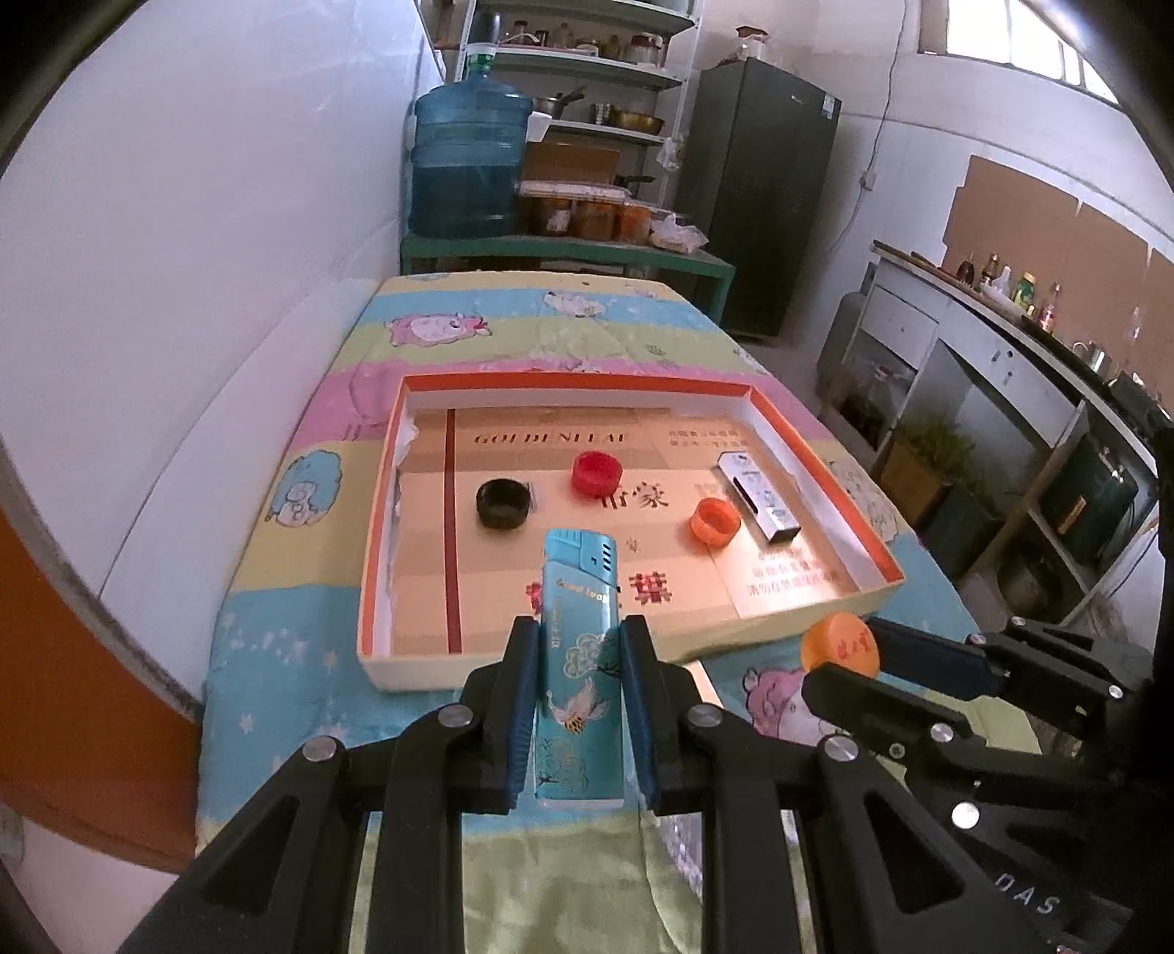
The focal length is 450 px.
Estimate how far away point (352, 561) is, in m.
0.221
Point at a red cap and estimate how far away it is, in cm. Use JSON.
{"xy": [596, 472], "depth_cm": 28.4}
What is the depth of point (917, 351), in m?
1.022
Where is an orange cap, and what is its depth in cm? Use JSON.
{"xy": [841, 641], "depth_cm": 12.2}
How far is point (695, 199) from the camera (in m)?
1.675
